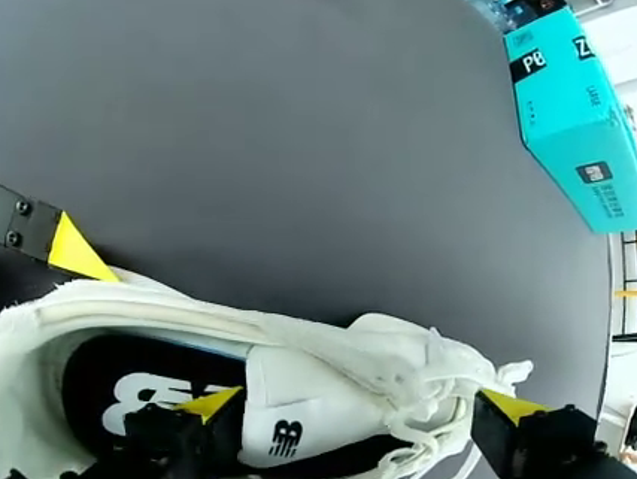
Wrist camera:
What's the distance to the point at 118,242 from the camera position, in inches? 5.7in.
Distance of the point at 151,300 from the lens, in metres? 0.094m.
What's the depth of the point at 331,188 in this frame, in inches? 8.2in.
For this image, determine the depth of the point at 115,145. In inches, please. 5.9in.
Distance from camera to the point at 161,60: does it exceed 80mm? Yes.
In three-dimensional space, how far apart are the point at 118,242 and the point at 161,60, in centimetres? 12.2cm.
